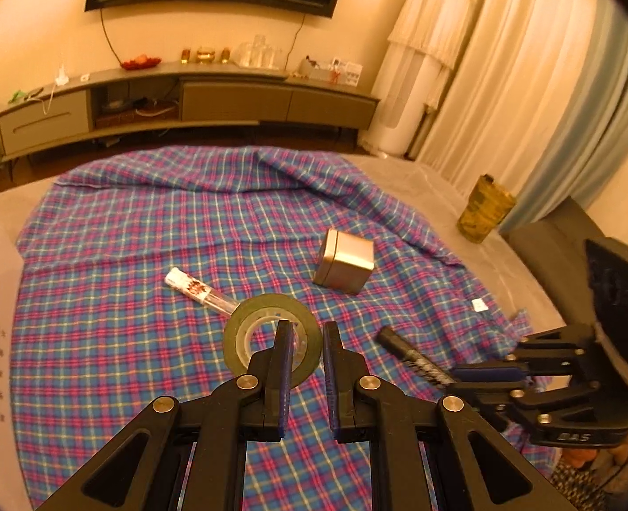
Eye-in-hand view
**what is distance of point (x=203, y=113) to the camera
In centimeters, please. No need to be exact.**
114 centimeters

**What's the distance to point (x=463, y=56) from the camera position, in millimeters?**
1285 millimeters

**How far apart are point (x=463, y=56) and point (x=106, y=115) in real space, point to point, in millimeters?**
2190 millimeters

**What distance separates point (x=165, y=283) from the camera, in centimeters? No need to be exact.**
24 centimeters

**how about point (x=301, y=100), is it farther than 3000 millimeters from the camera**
no

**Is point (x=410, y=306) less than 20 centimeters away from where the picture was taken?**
no

